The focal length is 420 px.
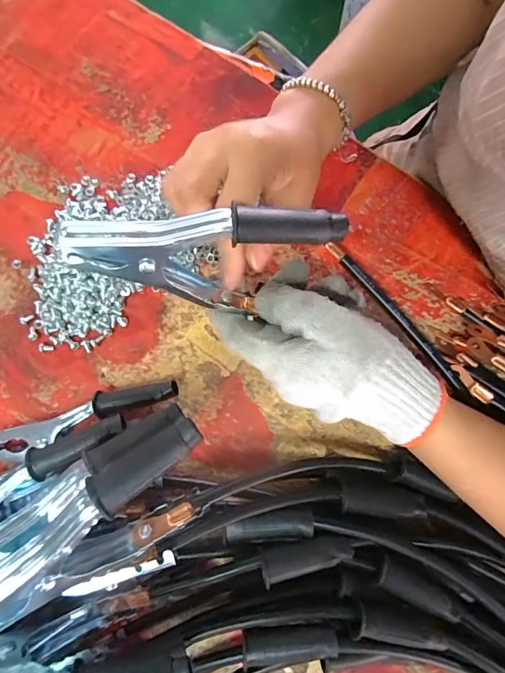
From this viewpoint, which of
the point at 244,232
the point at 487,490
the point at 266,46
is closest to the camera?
the point at 244,232

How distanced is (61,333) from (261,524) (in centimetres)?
21.8

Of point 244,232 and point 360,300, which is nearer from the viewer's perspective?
point 244,232

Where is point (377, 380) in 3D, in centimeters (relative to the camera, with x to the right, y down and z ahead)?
(7.1, 2.5, 23.4)

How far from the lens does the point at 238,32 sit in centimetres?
144.0

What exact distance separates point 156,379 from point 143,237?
16.0 centimetres

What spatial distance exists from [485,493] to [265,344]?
0.158m

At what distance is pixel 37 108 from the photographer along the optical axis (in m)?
0.396

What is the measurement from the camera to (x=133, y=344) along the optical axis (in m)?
0.347

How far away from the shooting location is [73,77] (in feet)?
1.312

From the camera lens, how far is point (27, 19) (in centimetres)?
41.8

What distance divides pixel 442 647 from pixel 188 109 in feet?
1.542

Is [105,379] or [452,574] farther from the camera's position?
[105,379]

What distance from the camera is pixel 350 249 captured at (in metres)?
0.362

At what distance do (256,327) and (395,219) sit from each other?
0.194 metres

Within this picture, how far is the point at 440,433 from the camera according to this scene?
0.242 metres

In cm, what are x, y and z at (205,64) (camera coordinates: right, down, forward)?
(-4.5, -26.0, 40.2)

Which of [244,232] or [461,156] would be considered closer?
[244,232]

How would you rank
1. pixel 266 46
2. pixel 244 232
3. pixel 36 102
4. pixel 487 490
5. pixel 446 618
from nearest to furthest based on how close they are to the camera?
1. pixel 244 232
2. pixel 487 490
3. pixel 446 618
4. pixel 36 102
5. pixel 266 46

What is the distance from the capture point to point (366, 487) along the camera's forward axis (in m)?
0.295

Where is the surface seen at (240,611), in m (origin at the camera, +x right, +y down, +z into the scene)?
(-0.008, 0.182, 0.272)

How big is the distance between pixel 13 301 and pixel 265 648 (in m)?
0.325

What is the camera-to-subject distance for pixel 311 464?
295 millimetres
